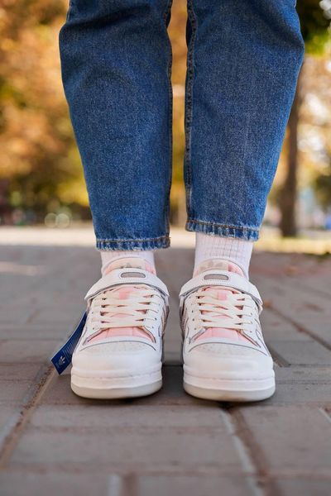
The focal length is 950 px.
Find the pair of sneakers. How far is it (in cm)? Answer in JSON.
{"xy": [203, 335], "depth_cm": 107.8}
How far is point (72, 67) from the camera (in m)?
1.159
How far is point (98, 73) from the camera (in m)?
1.136
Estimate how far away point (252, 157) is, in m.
1.122
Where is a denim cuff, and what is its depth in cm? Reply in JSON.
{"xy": [133, 244], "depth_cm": 114.7}
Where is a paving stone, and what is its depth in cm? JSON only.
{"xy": [127, 450], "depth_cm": 89.4}
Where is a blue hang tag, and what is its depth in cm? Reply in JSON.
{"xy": [68, 348], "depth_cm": 113.8}
